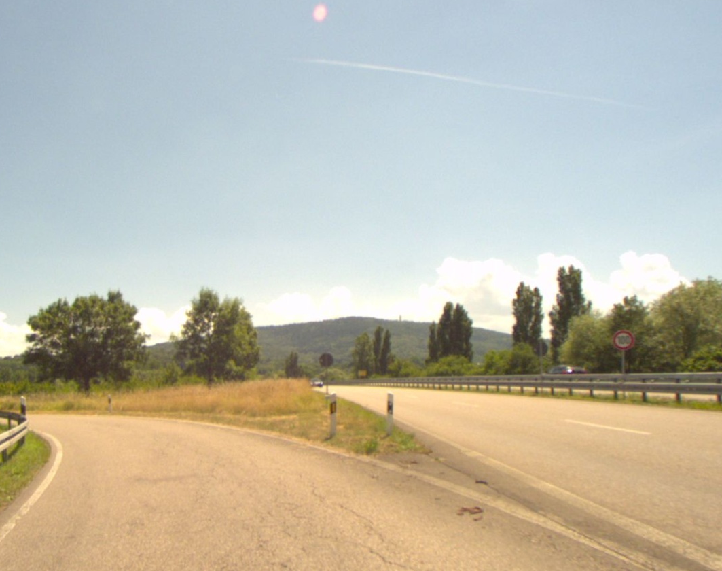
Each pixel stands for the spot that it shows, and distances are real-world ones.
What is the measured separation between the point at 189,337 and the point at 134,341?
12.8 meters

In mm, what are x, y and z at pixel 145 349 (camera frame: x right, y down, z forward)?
(-20547, 5714, 55354)

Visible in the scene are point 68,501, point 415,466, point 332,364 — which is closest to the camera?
point 68,501

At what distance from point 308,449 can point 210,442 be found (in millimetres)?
3569

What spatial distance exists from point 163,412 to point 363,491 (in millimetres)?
23137

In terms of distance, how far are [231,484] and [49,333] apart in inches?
1920

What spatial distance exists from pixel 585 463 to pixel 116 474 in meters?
7.85

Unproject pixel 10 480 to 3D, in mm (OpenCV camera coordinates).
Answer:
(-6100, 3273, 9325)

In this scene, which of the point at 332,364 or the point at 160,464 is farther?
the point at 332,364

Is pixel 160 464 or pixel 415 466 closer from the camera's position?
pixel 415 466

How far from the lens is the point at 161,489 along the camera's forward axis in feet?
28.4

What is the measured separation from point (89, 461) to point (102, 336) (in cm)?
4162

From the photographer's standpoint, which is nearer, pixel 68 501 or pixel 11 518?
pixel 11 518

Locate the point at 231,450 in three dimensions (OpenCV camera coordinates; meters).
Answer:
(-2.99, 3.68, 13.39)

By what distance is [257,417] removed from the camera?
22.3m

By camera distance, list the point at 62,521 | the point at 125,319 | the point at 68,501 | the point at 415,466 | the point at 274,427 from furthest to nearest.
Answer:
1. the point at 125,319
2. the point at 274,427
3. the point at 415,466
4. the point at 68,501
5. the point at 62,521

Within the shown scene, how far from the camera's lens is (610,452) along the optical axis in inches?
459

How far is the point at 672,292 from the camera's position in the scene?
6959 centimetres

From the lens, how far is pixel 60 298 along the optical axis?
50844 mm

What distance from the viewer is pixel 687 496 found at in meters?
7.92

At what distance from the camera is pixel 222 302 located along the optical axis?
45.0m

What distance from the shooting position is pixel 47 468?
1143cm

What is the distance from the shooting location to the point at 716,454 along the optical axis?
11.3 m
